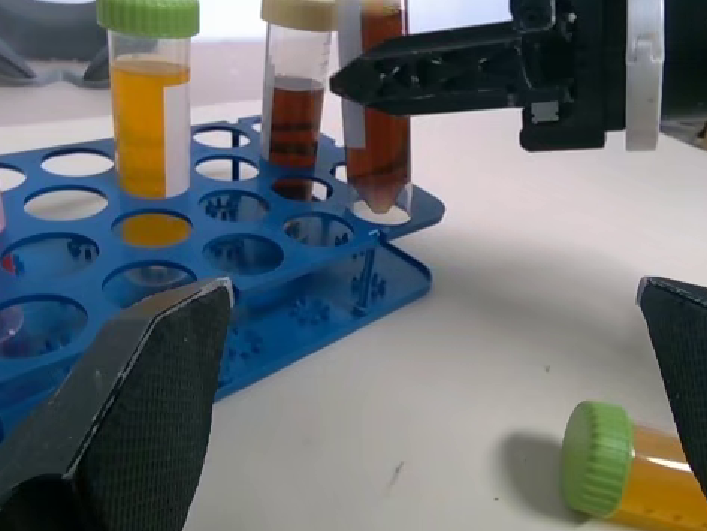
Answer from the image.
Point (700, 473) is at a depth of 8.2 cm.
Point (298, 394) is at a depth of 21.7 cm.
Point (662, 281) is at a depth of 9.4 cm.
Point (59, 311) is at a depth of 18.4 cm.
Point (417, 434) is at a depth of 20.6 cm.
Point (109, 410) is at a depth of 6.3 cm.
